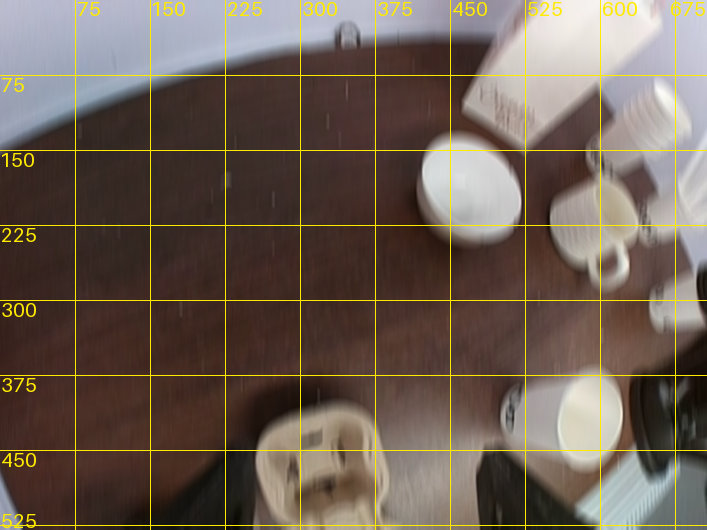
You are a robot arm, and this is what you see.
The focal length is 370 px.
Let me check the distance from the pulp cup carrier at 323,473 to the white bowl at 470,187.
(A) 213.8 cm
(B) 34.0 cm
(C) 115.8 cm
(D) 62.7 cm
(B) 34.0 cm
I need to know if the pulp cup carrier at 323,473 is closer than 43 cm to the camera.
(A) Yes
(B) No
(A) Yes
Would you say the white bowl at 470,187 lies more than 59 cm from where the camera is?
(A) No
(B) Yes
(A) No
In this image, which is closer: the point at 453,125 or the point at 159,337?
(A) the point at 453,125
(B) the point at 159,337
(B) the point at 159,337
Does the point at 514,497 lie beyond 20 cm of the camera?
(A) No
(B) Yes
(A) No
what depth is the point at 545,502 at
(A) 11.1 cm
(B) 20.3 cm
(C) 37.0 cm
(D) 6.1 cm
(D) 6.1 cm
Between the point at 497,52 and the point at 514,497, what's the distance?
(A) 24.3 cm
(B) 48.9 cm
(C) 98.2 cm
(B) 48.9 cm
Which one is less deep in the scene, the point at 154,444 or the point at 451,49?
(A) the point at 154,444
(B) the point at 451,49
(A) the point at 154,444
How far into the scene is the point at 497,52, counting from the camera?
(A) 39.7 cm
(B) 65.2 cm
(A) 39.7 cm
